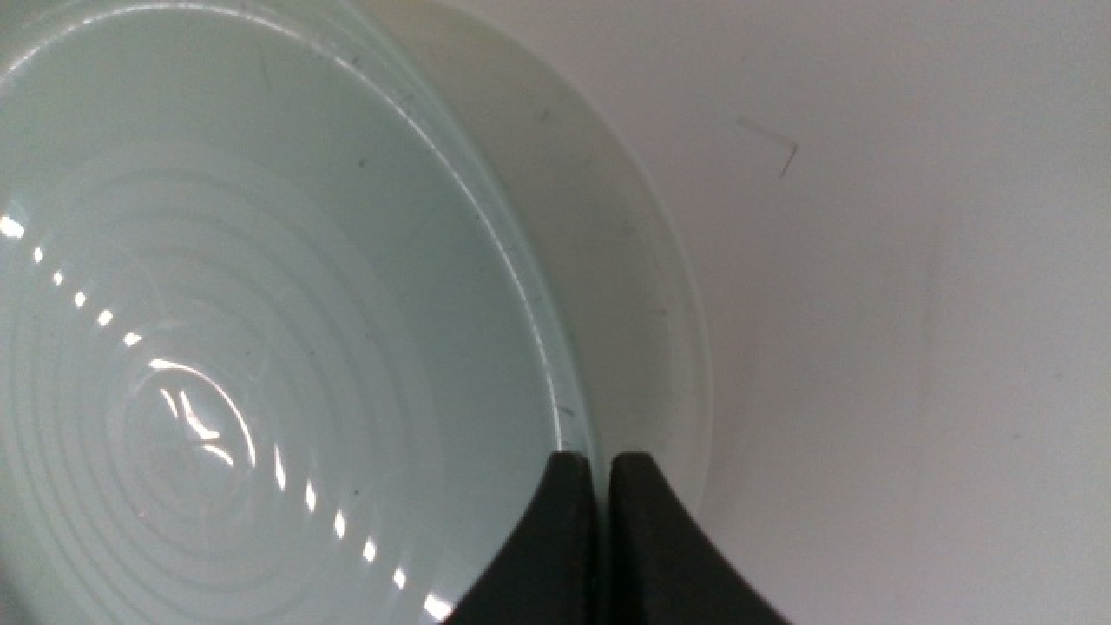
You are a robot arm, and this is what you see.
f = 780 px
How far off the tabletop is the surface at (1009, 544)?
Relative to the tabletop, the height of the surface at (1009, 544) is 0.000 m.

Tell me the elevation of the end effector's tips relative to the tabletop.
The tool tip's height over the tabletop is 0.066 m.

